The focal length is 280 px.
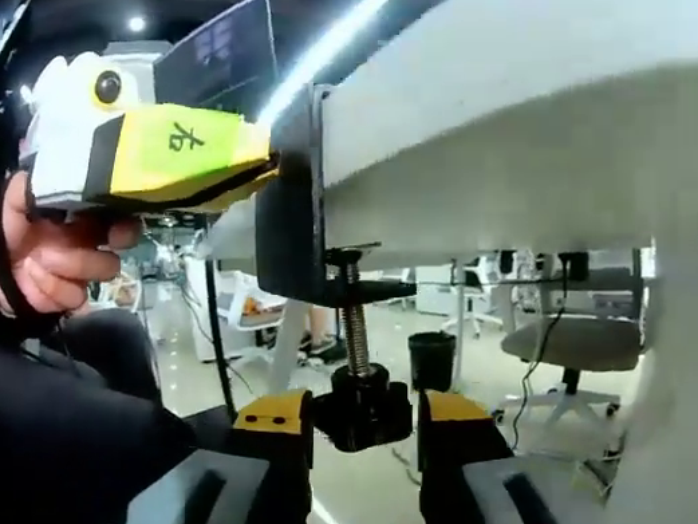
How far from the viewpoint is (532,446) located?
691 mm

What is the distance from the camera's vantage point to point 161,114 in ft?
0.184

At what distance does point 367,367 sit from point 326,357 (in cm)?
195.2

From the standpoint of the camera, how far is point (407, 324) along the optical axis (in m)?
2.905

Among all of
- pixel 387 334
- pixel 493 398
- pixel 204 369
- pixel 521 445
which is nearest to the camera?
pixel 521 445

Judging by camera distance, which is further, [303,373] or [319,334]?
[319,334]

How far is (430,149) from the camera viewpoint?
1.60 inches

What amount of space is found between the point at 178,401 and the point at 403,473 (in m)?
1.219

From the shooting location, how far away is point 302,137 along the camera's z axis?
2.52 inches

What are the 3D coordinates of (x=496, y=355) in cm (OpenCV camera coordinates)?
(102.4, 67.3, 171.5)

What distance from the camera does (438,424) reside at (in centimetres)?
7.5

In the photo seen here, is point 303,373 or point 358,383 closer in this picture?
point 358,383

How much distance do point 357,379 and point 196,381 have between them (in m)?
1.877

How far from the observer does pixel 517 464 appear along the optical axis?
4.7cm

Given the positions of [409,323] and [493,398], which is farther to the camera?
[409,323]

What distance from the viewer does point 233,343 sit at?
1746 millimetres

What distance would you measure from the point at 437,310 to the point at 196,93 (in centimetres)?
311.7

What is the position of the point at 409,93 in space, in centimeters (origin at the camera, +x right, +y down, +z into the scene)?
(0.9, -2.7, 3.9)

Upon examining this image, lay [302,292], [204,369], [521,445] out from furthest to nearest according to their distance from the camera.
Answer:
[204,369] → [521,445] → [302,292]

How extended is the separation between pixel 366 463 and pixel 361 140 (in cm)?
107.6

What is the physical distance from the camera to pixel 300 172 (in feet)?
0.213

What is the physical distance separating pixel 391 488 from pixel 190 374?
5.001ft

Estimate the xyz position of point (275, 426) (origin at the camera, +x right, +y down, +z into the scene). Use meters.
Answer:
(-0.024, 0.052, 0.076)
